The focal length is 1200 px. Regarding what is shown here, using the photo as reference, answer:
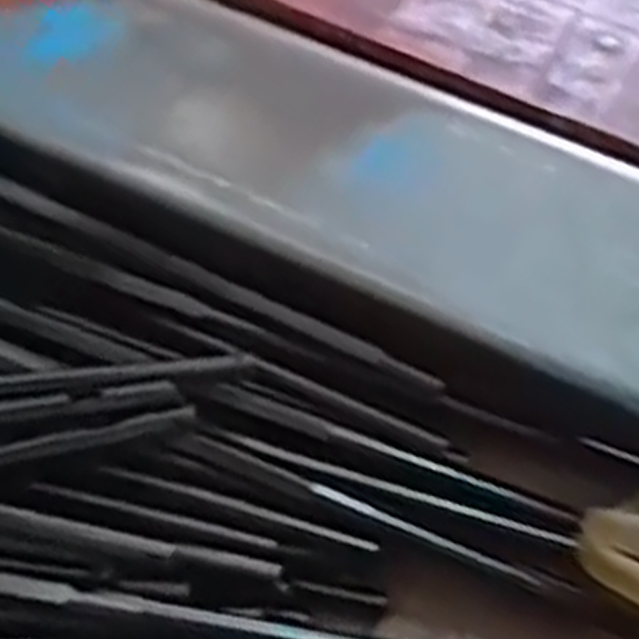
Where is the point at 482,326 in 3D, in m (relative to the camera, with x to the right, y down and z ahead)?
(0.051, 0.002, 0.374)

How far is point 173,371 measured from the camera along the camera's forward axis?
38.0 centimetres

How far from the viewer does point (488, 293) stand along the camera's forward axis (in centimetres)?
37.5

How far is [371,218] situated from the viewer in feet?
1.281

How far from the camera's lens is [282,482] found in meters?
0.392

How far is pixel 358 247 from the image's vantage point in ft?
1.271

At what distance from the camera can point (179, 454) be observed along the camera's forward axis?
388 mm

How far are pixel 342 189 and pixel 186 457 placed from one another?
9.8 cm

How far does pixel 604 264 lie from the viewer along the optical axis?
1.218 ft

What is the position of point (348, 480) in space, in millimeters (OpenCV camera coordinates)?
(10, 51, 395)

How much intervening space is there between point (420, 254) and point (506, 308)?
0.109ft

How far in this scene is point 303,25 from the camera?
0.434 metres

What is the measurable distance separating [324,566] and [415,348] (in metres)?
0.075

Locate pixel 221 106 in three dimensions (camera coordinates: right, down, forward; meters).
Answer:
(-0.033, -0.072, 0.407)

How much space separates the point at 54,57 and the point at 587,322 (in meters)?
0.206

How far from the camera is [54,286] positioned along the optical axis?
1.466ft

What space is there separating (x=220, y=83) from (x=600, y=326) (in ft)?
0.499

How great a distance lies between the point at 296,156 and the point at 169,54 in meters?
0.061
